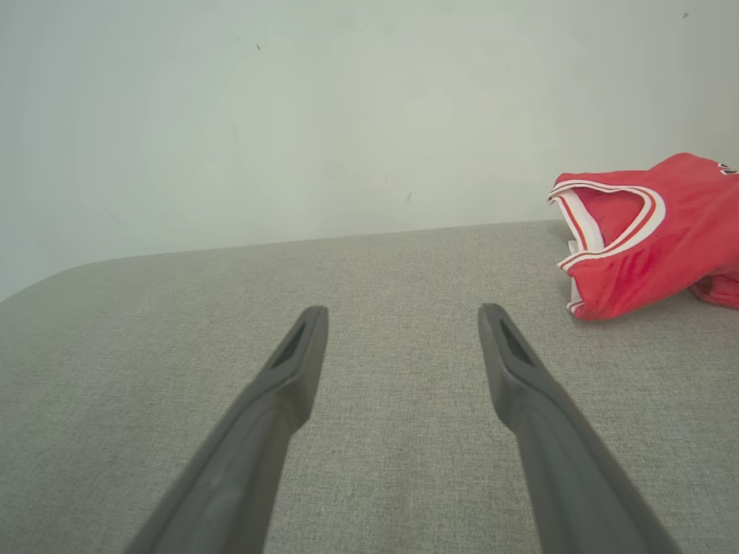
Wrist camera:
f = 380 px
### Calculate the distance from the garment at (x=715, y=231) to the surface at (x=21, y=118). Report lengths in inches. Just the number. If it isn't there, say "None".
40.0

### What's farther from the viewpoint: the surface at (x=352, y=30) or the surface at (x=62, y=24)?
surface at (x=62, y=24)

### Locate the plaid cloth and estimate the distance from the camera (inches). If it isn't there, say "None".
None

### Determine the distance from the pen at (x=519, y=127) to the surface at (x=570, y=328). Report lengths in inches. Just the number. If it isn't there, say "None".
None

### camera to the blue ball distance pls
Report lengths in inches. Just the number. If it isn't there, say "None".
None

